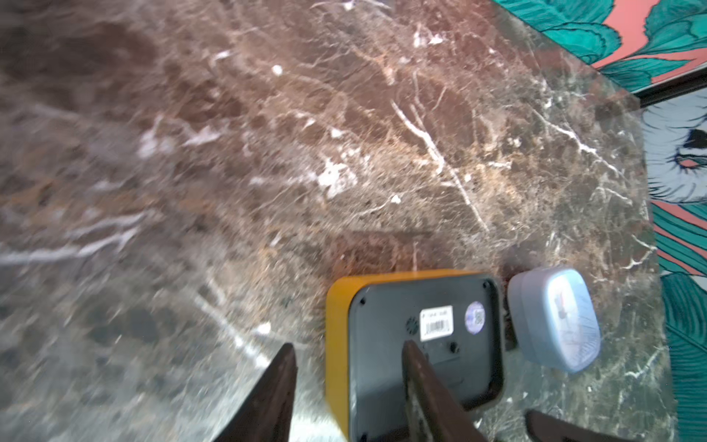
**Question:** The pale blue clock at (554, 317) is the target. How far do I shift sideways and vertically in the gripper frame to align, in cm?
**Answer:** Aligning the claw with the pale blue clock at (554, 317) in gripper coordinates takes 20.0 centimeters to the right and 10.3 centimeters down.

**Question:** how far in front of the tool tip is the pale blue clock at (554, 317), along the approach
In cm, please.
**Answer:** It's 10.9 centimeters.

